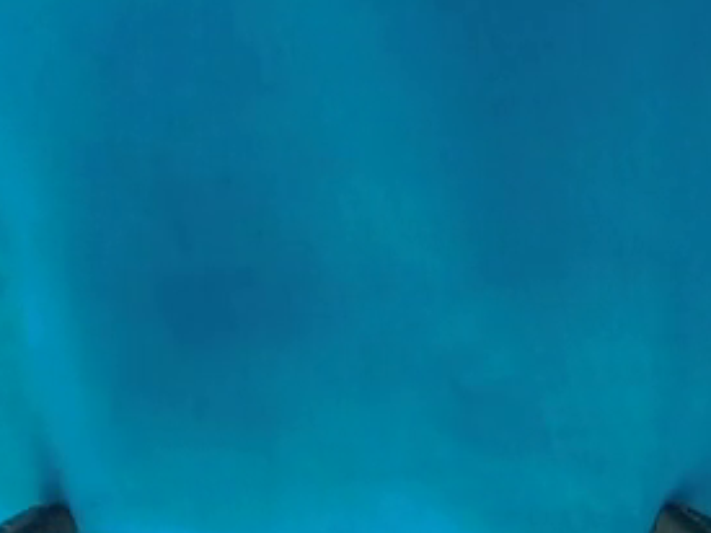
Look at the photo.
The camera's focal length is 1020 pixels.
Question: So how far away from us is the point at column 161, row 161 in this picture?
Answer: Roughly 127 millimetres

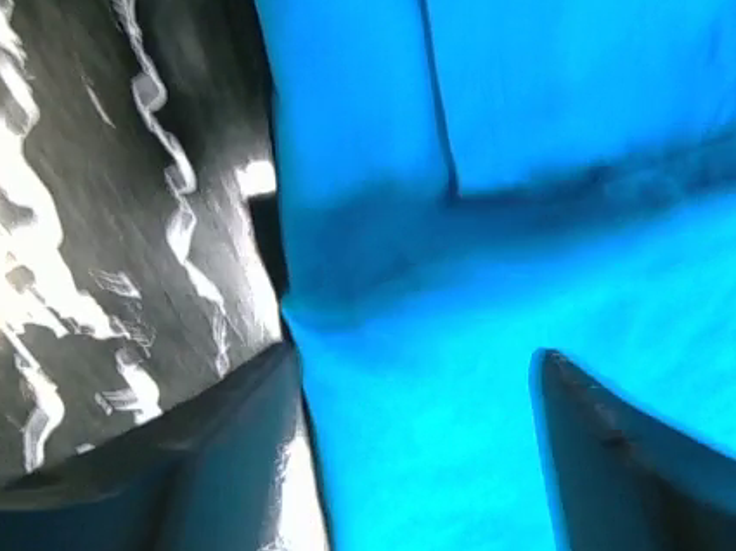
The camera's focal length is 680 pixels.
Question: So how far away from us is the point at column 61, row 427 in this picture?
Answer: Roughly 208 millimetres

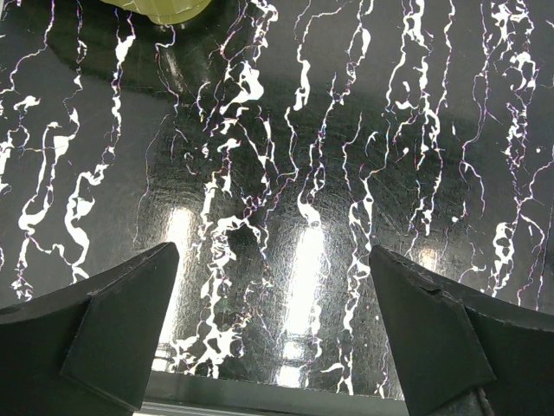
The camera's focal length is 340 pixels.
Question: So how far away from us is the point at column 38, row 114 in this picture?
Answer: Roughly 312 millimetres

